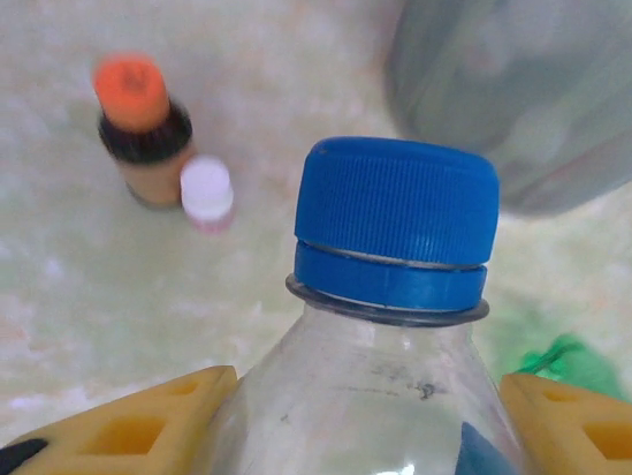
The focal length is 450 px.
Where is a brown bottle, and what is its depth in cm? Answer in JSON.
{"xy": [144, 128], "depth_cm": 21.0}
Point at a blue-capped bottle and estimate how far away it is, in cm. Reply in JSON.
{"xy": [372, 406], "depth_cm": 6.5}
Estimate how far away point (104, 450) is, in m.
0.066
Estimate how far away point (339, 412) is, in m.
0.065
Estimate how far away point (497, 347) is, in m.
0.307
